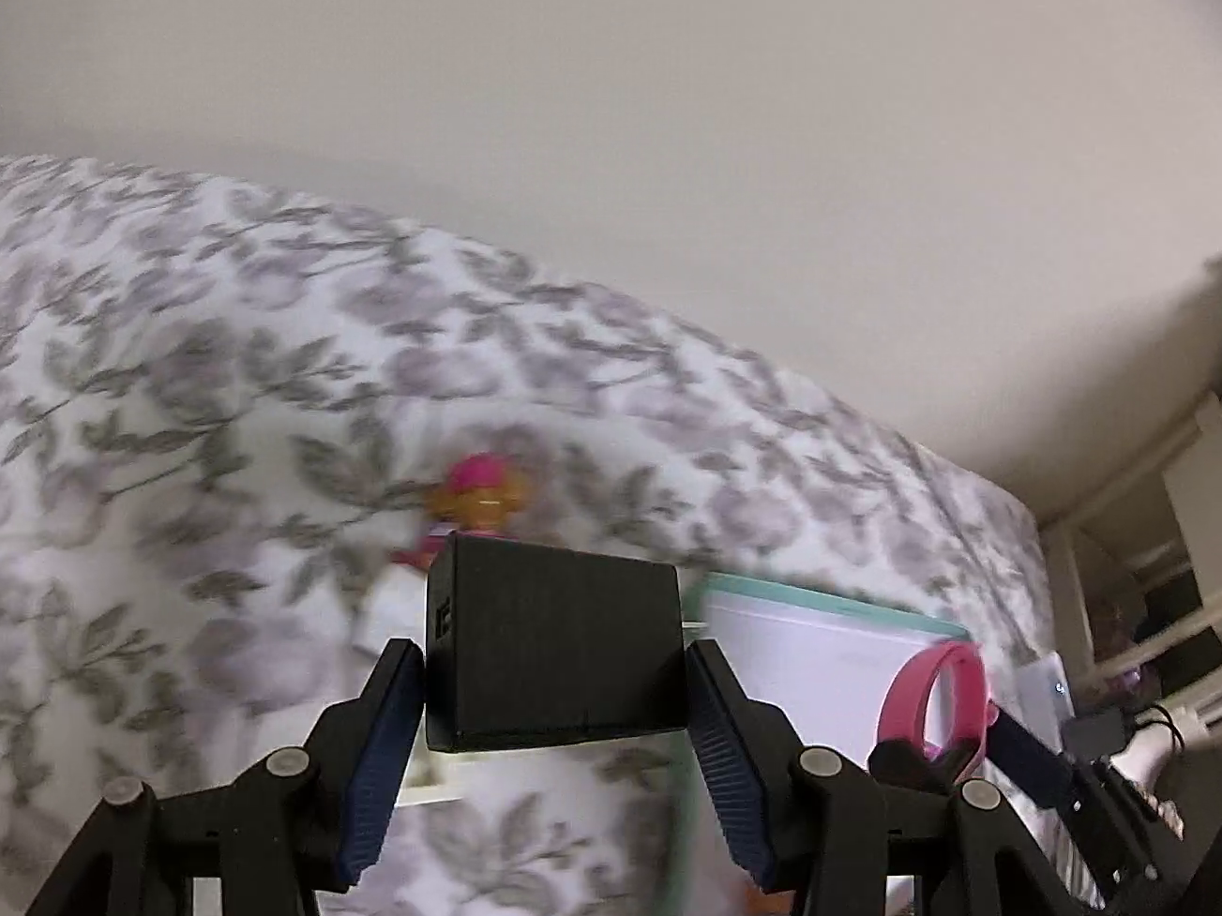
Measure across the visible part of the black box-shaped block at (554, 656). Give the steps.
Real size: about 3.8 cm
Edge pixels: (553, 548), (556, 746)
Apparent size = sqrt((556 - 553)^2 + (746 - 548)^2) = 198 px
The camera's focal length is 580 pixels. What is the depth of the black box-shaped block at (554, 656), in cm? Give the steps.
Depth = focal length * real size / apparent size = 580 * 3.8 / 198 = 11.1 cm
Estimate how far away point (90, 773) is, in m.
0.17
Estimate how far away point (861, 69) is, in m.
0.25
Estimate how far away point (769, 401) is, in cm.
41.0
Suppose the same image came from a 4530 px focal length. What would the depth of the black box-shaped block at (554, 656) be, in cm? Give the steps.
Depth = focal length * real size / apparent size = 4530 * 3.8 / 198 = 86.9 cm
